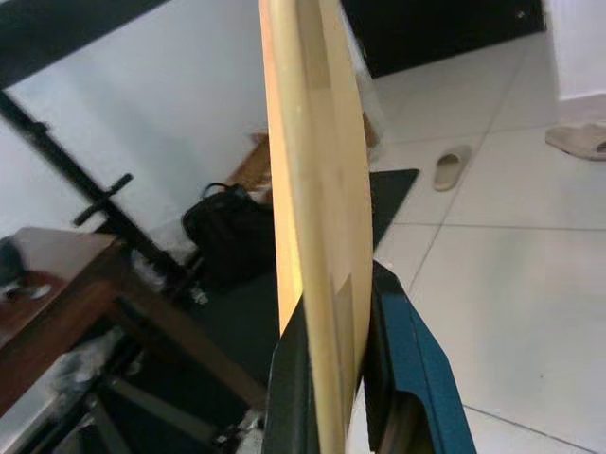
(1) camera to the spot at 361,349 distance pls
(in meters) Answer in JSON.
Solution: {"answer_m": 0.073}
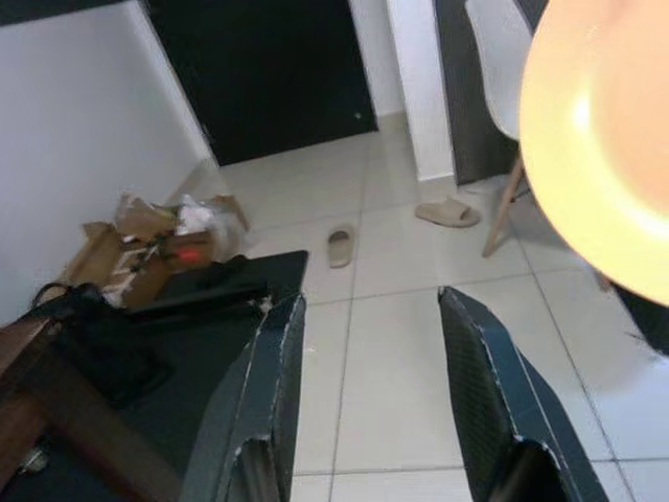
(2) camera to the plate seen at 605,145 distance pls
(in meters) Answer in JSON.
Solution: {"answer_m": 0.172}
